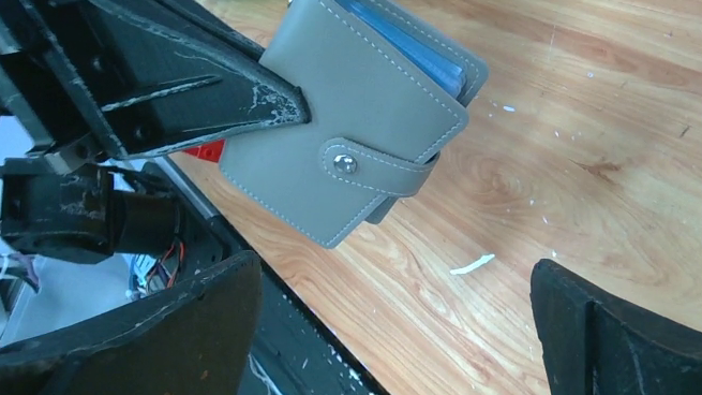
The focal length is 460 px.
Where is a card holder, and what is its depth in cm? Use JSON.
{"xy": [388, 78], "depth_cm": 16.7}
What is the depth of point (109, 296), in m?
0.559
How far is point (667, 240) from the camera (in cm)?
24.5
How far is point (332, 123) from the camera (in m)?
0.186
